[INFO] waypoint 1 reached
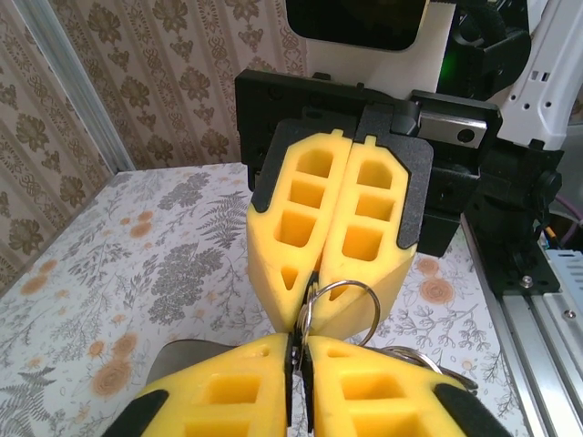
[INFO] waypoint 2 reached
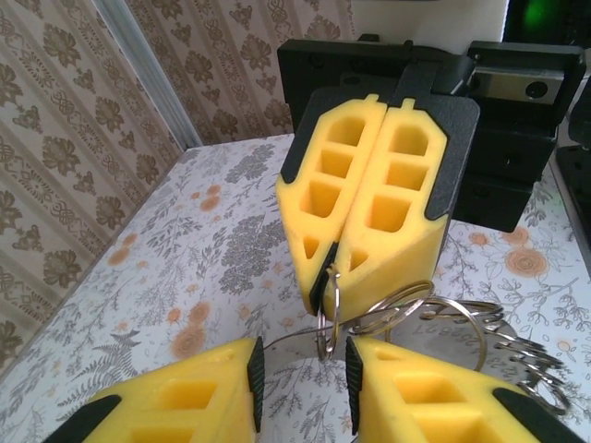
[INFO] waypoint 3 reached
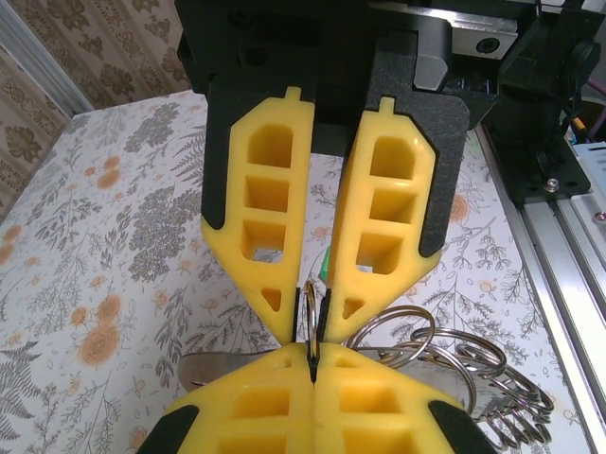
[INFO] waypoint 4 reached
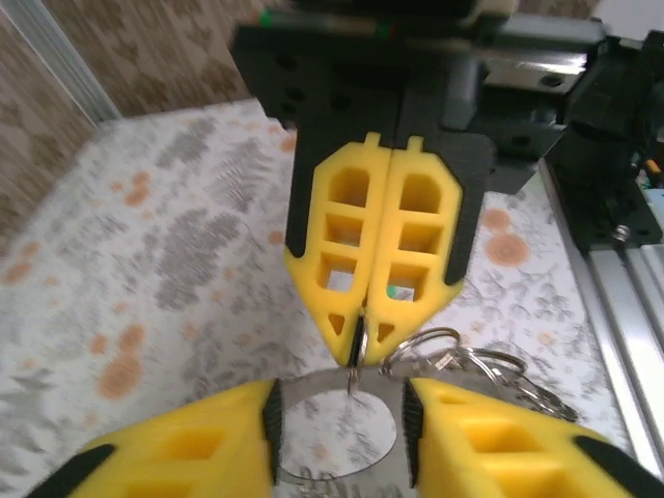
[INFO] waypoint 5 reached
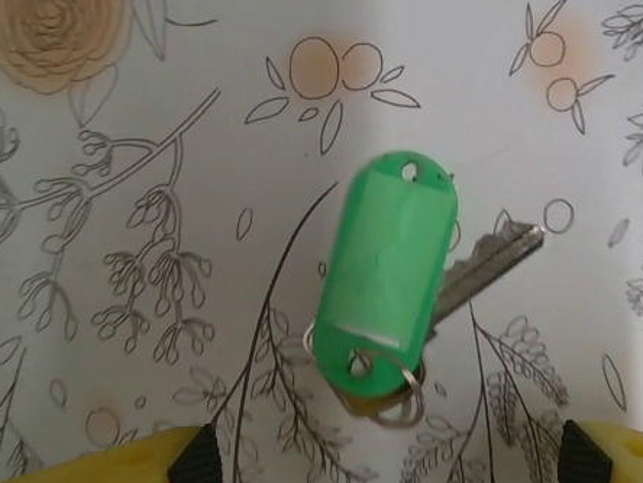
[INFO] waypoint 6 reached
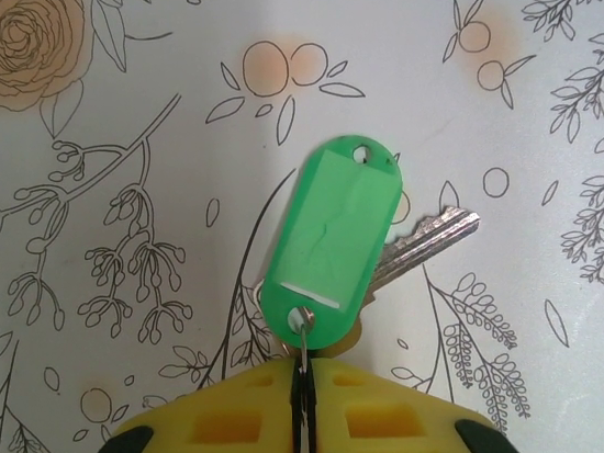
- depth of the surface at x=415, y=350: 3.8 in
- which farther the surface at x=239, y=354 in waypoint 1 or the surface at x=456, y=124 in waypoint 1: the surface at x=456, y=124 in waypoint 1
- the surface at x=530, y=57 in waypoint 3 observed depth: 12.4 in
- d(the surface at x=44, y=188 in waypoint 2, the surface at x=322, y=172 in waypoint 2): 25.4 in
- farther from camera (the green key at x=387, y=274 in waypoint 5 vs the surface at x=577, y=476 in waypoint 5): the green key at x=387, y=274 in waypoint 5
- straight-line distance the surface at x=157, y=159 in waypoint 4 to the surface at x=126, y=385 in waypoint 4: 14.8 in
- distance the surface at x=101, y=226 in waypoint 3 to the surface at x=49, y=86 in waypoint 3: 16.4 in
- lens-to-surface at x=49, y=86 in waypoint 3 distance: 28.4 in
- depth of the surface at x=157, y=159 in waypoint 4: 24.9 in
